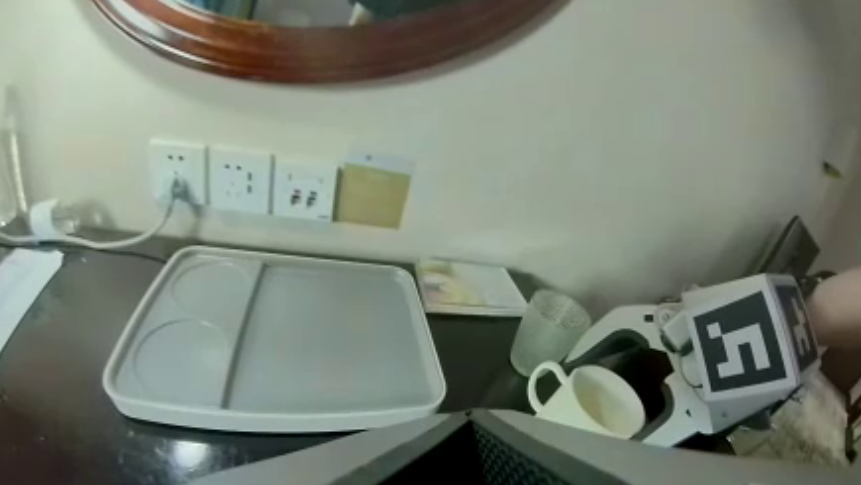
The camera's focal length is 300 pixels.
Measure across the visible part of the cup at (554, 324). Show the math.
Actual size: about 11.2 cm
Edge pixels: (530, 373), (568, 297)
Apparent size = sqrt((568 - 530)^2 + (373 - 297)^2) = 85 px
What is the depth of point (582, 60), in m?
0.42
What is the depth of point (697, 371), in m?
0.17
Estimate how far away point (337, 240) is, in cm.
45.8
